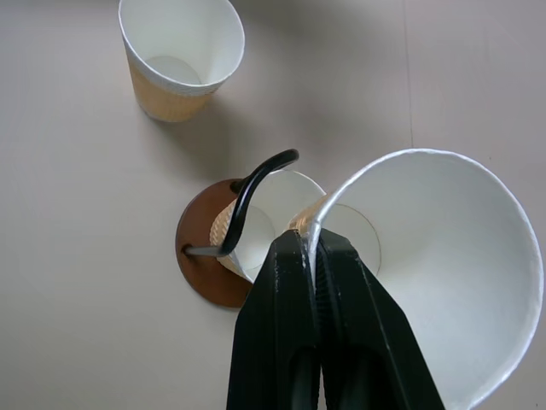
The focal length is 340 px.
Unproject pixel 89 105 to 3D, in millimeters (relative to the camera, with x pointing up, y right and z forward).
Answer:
(76, -138, 257)

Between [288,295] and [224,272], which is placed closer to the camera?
[288,295]

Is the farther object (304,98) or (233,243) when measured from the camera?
(304,98)

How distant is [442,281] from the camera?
11.4 cm

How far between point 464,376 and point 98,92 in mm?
286

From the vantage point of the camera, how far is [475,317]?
99 millimetres

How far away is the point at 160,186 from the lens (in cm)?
26.9

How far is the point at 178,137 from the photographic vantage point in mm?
280

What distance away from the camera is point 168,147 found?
27.6 cm

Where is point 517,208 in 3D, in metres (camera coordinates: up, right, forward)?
(-0.001, 0.067, 0.090)

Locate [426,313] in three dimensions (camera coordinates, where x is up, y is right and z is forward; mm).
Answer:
(-38, 55, 116)

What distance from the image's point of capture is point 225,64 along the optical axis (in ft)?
0.747

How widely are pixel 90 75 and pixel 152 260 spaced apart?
0.497ft

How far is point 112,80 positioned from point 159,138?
0.058 metres

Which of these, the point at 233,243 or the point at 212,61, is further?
the point at 212,61

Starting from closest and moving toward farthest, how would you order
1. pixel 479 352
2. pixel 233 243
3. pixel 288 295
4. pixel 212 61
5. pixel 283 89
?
pixel 288 295, pixel 479 352, pixel 233 243, pixel 212 61, pixel 283 89

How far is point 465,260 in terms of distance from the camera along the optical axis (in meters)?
0.106

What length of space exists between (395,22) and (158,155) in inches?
13.23

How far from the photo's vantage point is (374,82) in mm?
380

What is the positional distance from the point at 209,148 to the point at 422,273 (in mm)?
210

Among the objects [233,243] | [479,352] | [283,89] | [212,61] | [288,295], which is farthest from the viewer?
[283,89]

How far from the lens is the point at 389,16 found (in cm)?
40.7

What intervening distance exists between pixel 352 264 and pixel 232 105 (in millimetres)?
258
